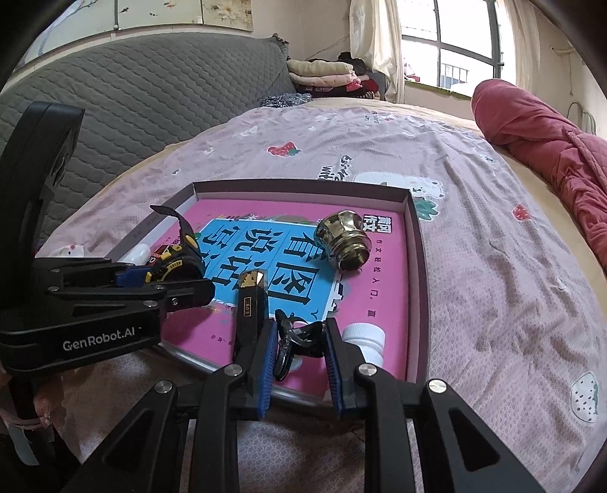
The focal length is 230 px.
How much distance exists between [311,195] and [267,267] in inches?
4.69

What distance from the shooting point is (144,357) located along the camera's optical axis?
151 millimetres

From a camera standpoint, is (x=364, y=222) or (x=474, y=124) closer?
(x=364, y=222)

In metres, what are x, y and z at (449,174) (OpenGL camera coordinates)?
(0.268, 0.164, -0.337)

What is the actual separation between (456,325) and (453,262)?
0.248 feet

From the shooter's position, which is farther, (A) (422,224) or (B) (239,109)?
(B) (239,109)

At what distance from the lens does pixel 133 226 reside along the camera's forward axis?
291mm

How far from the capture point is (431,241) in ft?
0.723

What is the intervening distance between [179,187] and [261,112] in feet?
2.107

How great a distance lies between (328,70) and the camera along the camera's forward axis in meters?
1.298

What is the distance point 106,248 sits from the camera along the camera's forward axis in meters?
0.263

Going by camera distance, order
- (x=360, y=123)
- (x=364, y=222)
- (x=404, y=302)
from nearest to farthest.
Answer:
(x=404, y=302) → (x=364, y=222) → (x=360, y=123)

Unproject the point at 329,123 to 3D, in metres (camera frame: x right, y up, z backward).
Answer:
(0.079, 0.408, -0.578)

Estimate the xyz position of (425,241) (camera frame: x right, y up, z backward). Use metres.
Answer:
(0.130, 0.025, -0.220)

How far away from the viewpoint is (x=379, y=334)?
11.8cm

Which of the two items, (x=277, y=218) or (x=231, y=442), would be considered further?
(x=277, y=218)

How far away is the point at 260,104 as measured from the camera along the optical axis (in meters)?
1.129

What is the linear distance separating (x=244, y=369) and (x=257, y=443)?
75mm

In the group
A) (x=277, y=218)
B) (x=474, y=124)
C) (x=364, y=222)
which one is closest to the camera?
(x=364, y=222)

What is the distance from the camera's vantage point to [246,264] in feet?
0.672

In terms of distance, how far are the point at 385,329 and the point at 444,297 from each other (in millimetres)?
65

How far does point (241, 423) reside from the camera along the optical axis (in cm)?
11.7

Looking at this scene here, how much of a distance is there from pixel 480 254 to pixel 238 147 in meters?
0.543
